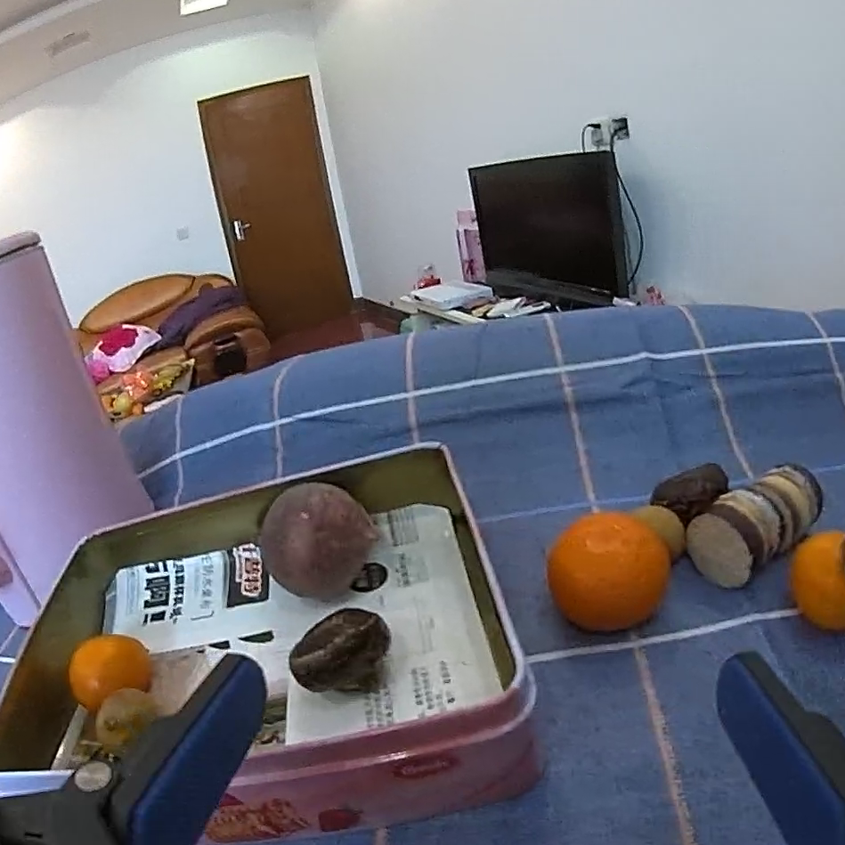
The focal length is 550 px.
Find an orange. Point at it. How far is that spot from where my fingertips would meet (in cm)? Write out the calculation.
Where the fingertips would meet: pixel (488, 644), depth ≈ 13.1 cm
Orange: pixel (606, 570), depth ≈ 18.7 cm
Ahead = object depth − fingertip depth = 18.7 − 13.1 = 5.6 cm
Right of the fingertips ≈ 4.1 cm
Down from the fingertips ≈ -1.1 cm
Straight-line distance = √(ahead² + right² + down²) = √(5.6² + 4.1² + (-1.1)²) = 7.0 cm
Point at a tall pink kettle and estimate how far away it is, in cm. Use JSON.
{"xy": [43, 485], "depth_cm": 22.9}
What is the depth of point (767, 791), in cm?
7.6
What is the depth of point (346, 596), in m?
0.236
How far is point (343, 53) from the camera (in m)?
2.625
